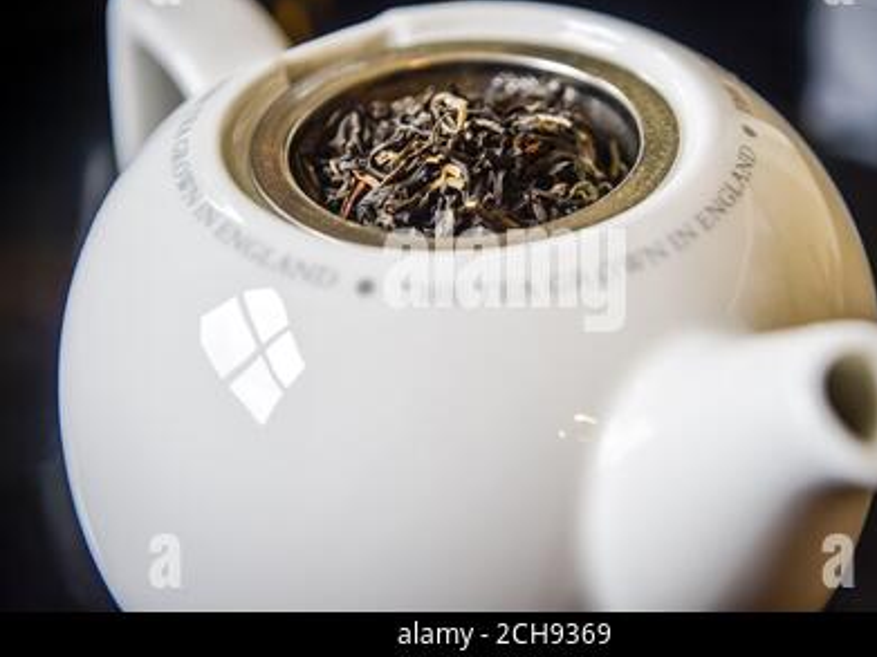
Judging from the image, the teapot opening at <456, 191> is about 0.074 m long.
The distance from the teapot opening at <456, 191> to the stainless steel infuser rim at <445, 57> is 0.046 m.
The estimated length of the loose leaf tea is 0.056 m.
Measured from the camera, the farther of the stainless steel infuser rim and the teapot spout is the stainless steel infuser rim.
